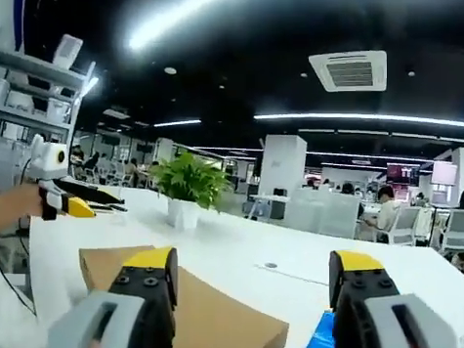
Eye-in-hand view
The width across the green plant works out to nineteen centimetres.
